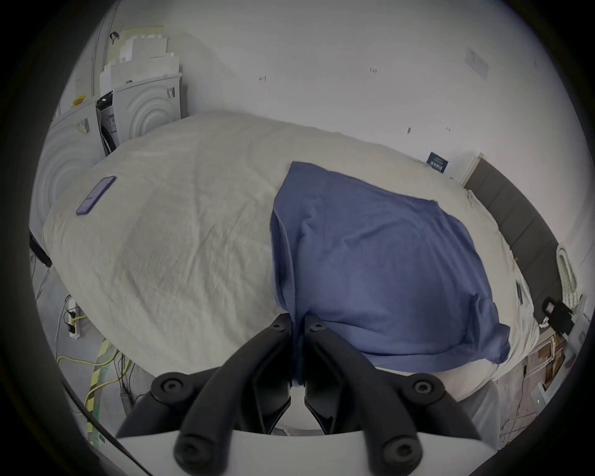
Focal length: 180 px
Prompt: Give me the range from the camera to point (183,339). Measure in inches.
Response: It's about 6.3 inches away.

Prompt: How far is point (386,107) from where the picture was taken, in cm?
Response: Point (386,107) sits about 78.2 centimeters away.

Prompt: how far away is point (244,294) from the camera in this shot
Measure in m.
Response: Somewhere near 0.218 meters.

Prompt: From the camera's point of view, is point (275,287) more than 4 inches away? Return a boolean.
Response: true

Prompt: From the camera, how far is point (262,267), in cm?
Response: I'd estimate 24.9 centimeters.

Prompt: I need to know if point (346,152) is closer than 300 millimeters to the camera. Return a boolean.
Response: false

